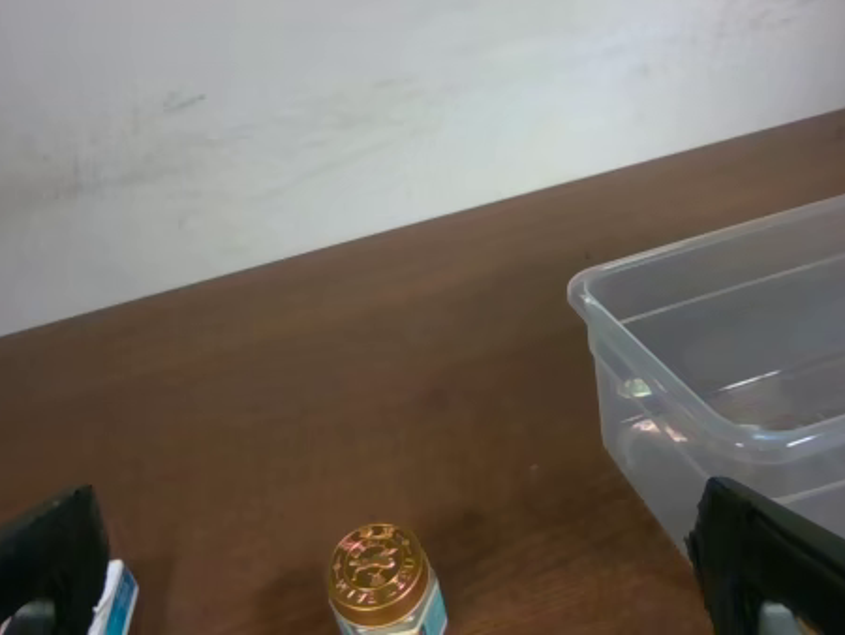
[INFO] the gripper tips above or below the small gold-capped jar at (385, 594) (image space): Above.
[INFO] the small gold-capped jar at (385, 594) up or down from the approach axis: Down.
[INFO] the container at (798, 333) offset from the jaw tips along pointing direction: 0.22 metres.
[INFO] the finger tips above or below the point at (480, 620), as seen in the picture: Above.
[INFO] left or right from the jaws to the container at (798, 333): Right.
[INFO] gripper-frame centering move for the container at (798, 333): Right 0.22 metres, down 0.09 metres.
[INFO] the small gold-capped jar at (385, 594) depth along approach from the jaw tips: 0.08 metres.
